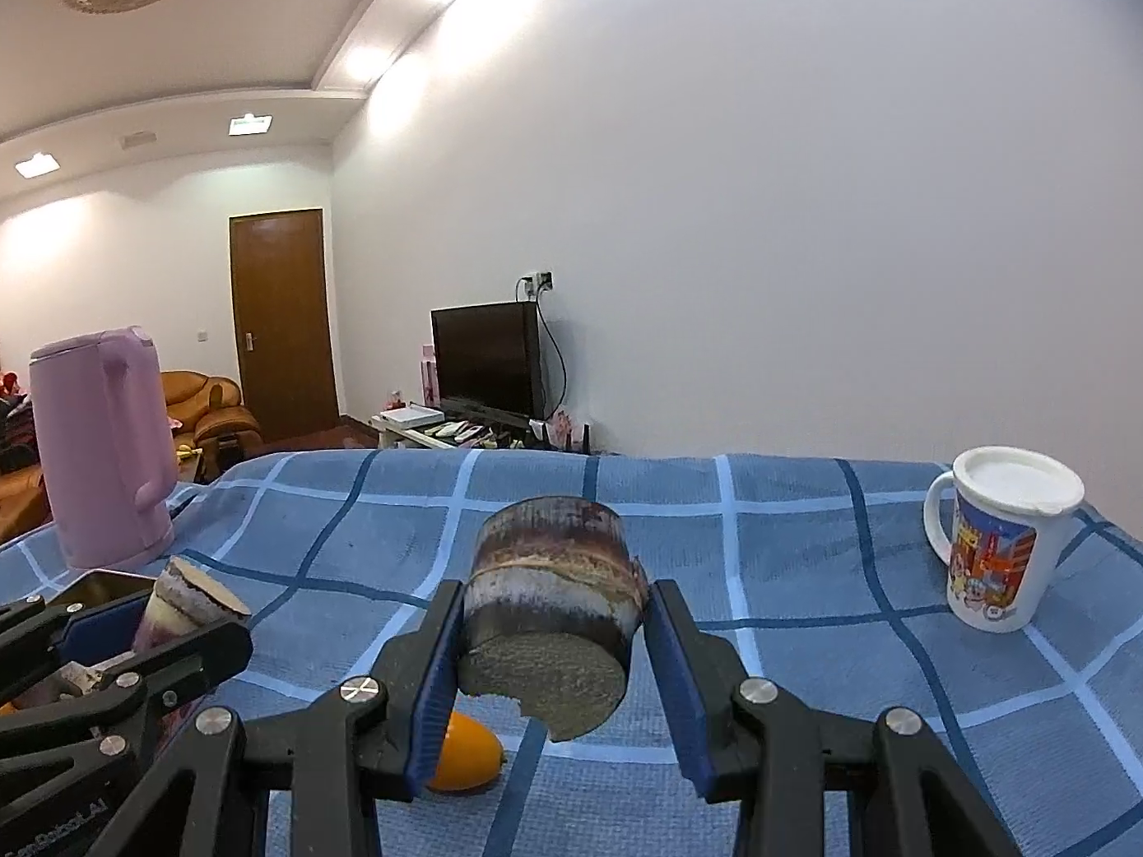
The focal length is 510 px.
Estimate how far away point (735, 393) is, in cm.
135.9
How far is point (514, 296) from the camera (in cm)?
205.1
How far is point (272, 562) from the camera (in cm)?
36.3
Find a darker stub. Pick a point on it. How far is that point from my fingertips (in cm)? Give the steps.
Where the fingertips would meet: pixel (559, 602), depth ≈ 12.9 cm
Darker stub: pixel (555, 592), depth ≈ 9.8 cm
Forward = object depth - fingertip depth = 9.8 - 12.9 = -3.1 cm
Right of the fingertips ≈ -0.1 cm
Down from the fingertips ≈ -1.1 cm
Distance = √(forward² + right² + down²) = √((-3.1)² + (-0.1)² + (-1.1)²) = 3.3 cm
